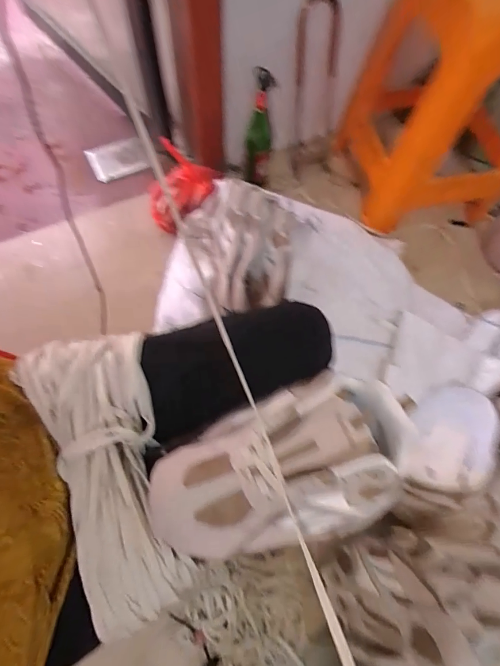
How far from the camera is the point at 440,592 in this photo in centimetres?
50.1

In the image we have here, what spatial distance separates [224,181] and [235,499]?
56.8cm

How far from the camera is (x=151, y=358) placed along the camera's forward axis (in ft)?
1.25

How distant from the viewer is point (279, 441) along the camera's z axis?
0.34m

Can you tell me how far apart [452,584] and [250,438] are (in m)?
0.41

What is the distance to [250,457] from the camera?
338 mm

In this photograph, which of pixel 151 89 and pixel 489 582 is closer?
pixel 489 582

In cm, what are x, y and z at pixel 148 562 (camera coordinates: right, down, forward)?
(-9.2, 20.9, 32.1)

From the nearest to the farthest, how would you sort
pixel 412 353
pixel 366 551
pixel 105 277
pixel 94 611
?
1. pixel 94 611
2. pixel 366 551
3. pixel 412 353
4. pixel 105 277

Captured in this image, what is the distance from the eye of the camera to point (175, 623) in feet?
1.99

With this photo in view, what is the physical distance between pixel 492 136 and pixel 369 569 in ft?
3.75

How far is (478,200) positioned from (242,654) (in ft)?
3.61

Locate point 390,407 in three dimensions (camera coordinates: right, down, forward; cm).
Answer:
(15.1, 8.0, 37.7)

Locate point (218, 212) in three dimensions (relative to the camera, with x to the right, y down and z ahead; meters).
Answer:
(-0.059, -0.227, 0.657)

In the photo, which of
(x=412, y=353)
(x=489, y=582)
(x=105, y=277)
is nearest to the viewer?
(x=489, y=582)

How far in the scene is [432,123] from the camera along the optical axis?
0.77 metres

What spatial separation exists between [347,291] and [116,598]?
2.181 ft

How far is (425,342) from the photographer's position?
75.9cm

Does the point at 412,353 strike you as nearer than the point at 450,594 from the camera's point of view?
No

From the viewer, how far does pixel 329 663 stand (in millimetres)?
567

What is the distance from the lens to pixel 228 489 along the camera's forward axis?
319 millimetres

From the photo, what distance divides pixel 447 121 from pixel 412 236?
26.6 cm

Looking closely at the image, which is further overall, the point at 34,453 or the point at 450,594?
the point at 450,594
